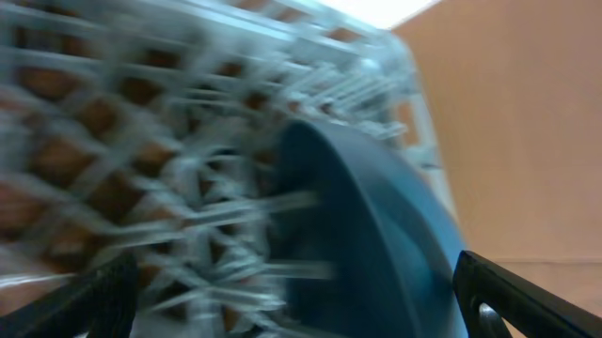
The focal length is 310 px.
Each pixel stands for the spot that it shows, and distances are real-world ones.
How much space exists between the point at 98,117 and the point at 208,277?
13.9 centimetres

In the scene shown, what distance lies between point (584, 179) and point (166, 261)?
0.462m

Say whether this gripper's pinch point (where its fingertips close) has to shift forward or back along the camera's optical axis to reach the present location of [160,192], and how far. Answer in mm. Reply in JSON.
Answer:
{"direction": "forward", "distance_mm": 126}

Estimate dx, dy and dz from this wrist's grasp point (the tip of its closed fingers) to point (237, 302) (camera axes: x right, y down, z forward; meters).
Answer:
(-0.048, 0.072, 0.146)

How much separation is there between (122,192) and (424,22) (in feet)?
1.736

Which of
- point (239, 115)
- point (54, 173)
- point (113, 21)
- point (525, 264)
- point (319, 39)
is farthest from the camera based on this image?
point (525, 264)

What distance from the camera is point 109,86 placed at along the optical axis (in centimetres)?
21.7

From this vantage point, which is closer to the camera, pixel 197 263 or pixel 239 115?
pixel 197 263

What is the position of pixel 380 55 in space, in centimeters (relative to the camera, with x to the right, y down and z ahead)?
(10.2, -13.8, 37.7)

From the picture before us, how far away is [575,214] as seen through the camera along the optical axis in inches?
14.48

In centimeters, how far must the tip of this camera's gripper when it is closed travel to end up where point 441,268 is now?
4.5

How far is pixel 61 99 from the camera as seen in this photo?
0.197 metres

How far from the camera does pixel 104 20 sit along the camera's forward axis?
0.213 m

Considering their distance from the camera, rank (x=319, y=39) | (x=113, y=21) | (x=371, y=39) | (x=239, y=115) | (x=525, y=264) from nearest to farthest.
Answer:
(x=113, y=21), (x=239, y=115), (x=319, y=39), (x=371, y=39), (x=525, y=264)

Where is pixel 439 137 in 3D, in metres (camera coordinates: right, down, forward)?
(0.225, -0.048, 0.484)

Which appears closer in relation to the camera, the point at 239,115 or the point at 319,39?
the point at 239,115

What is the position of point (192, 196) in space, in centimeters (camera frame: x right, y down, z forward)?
(-8.1, 2.3, 23.5)

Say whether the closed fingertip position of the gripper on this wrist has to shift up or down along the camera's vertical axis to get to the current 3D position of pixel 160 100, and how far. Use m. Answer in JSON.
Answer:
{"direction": "up", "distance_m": 0.087}

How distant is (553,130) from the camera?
1.248ft

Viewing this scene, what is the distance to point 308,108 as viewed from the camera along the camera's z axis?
0.353 m

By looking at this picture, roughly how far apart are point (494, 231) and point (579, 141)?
0.496 feet

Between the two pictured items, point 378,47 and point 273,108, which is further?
point 378,47

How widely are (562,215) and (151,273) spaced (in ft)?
1.513

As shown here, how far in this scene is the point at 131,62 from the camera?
23.0 cm

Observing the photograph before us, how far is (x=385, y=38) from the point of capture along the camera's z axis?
1.222ft

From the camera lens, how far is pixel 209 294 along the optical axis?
9.00 inches
